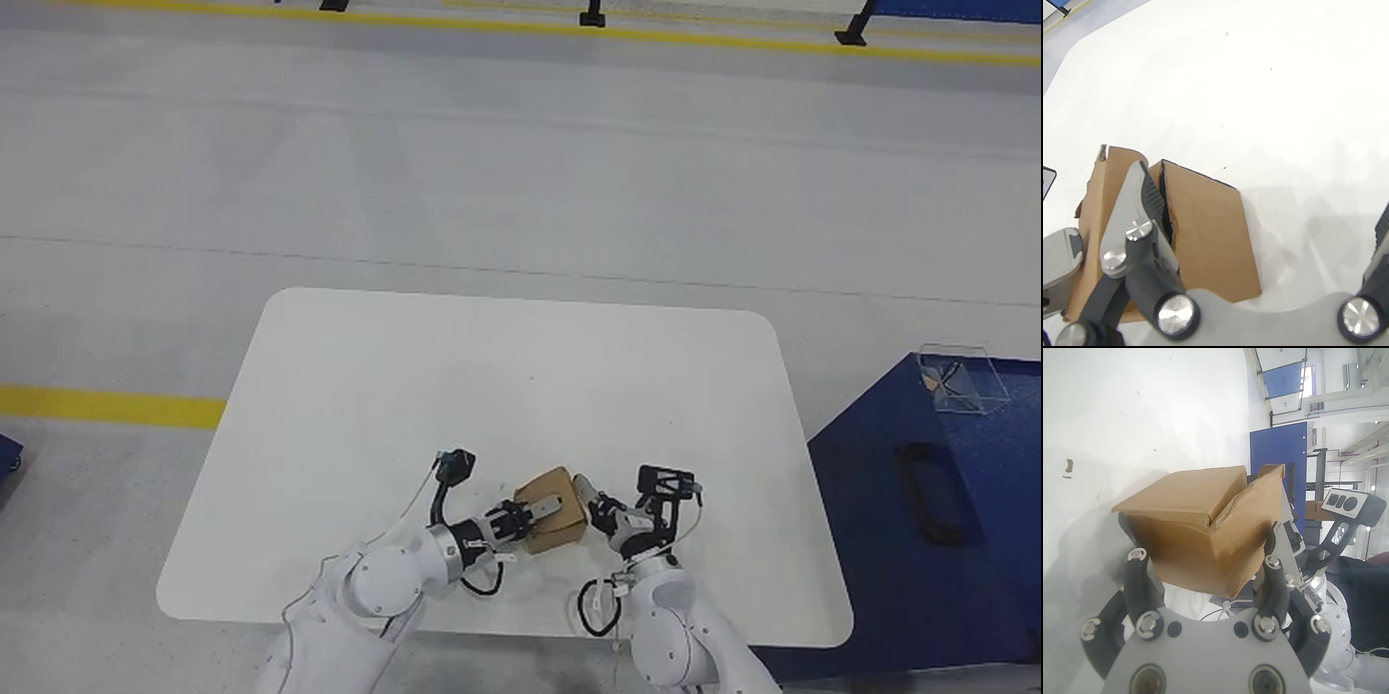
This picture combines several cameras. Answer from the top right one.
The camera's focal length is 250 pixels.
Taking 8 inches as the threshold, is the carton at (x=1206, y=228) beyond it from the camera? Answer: nope
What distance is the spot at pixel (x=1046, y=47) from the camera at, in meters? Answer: ~3.868 meters
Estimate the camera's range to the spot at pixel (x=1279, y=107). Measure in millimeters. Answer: ~223 millimeters
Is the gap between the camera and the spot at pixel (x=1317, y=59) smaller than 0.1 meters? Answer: nope
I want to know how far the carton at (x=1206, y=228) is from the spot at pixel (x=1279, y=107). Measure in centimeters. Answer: ~13.3 centimeters
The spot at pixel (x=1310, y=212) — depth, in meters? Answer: ~0.174 meters
